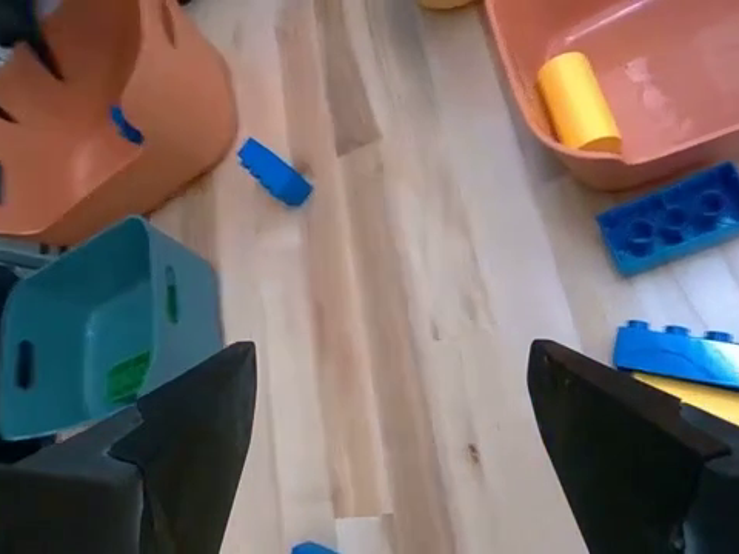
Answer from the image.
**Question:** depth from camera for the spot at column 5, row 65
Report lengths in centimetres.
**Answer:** 48.7 cm

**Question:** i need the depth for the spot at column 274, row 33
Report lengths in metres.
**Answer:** 0.474 m

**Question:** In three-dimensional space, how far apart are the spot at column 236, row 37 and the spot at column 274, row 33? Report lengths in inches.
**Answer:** 2.1 in

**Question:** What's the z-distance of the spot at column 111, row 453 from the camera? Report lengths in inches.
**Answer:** 2.4 in

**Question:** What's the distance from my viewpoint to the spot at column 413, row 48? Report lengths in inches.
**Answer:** 15.4 in

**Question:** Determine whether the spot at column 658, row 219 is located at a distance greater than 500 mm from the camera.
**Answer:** no

